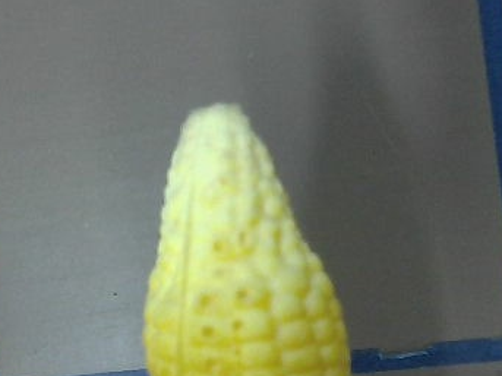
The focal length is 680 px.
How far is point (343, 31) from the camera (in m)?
0.292
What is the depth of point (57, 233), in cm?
31.3
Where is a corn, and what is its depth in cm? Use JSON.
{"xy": [249, 366], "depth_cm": 12.6}
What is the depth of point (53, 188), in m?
0.313
